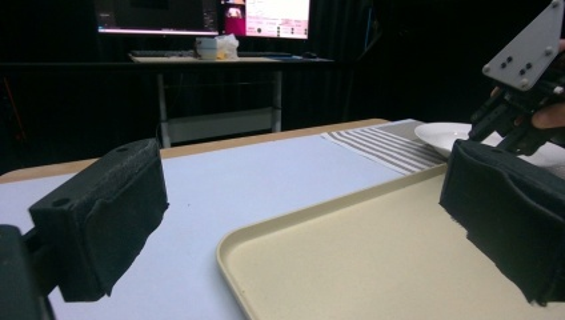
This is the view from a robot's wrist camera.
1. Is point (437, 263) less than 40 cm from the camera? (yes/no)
yes
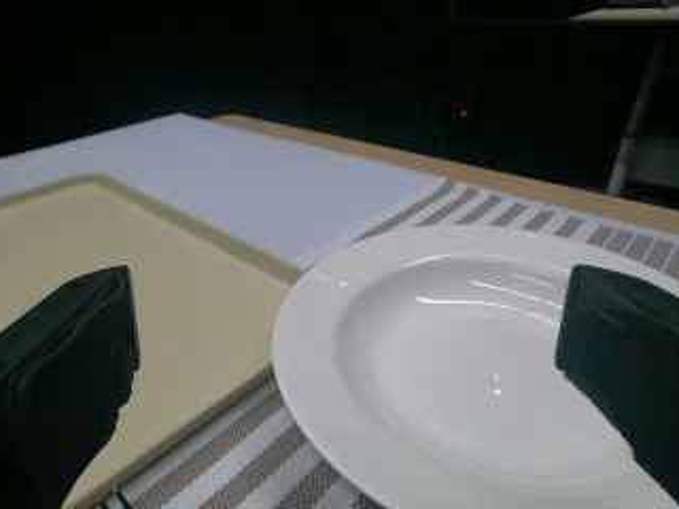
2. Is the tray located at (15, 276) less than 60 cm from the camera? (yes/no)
yes
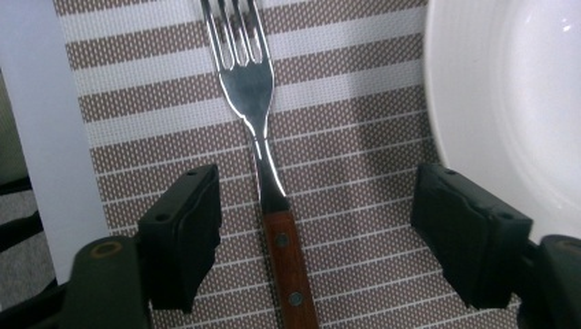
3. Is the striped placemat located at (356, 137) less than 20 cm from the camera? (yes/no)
yes
